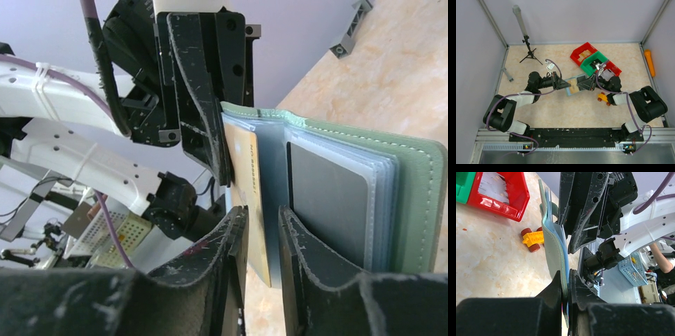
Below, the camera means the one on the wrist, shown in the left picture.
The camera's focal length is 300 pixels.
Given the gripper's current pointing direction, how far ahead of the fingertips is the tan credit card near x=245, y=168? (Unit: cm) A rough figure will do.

2 cm

